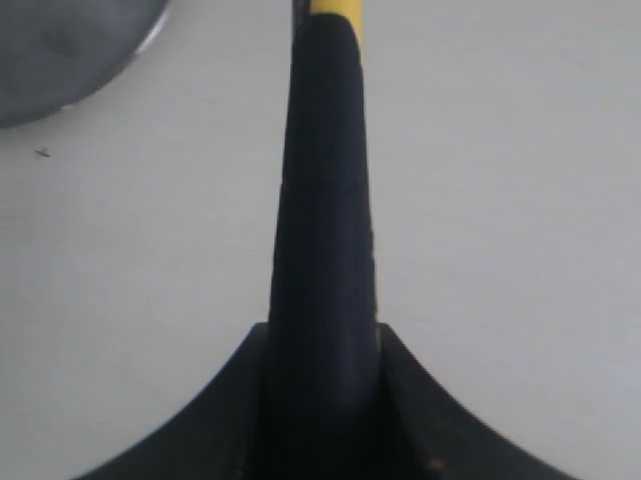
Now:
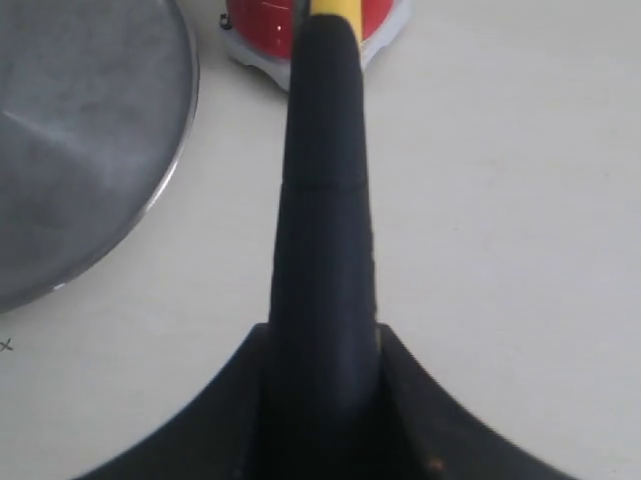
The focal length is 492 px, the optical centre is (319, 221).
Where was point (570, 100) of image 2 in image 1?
out of view
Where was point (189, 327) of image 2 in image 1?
[206, 132]
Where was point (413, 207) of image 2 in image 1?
[398, 30]
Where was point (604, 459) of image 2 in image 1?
[547, 219]
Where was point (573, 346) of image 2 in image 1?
[527, 136]
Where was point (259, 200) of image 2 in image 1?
[263, 26]
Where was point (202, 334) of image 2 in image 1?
[218, 137]
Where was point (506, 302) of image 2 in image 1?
[474, 104]
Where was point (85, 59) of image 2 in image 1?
out of view
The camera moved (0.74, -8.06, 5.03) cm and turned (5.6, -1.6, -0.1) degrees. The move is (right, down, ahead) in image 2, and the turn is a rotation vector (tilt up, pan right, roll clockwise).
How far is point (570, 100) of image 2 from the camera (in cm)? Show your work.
Match in image 1: out of view, so can't triangulate
Depth by eye ≈ 27.4 cm
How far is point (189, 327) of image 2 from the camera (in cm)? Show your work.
Match in image 1: (206, 132)
Lens distortion: small
With the camera's turn undone = (206, 132) rotated by (-5.6, 1.6, 0.1) degrees = (222, 181)
Parallax in y = 181 − 327 = -146 px
Pixels from centre = 181 − 221 = -40 px
Depth = (focal length × move down − pixels from centre × move ahead) ÷ parallax = (492 × (-8.06) − (-40) × 5.03) ÷ (-146) = (-3965.52 − (-201.2)) ÷ (-146) = -3764.32 ÷ (-146) = 25.8 cm
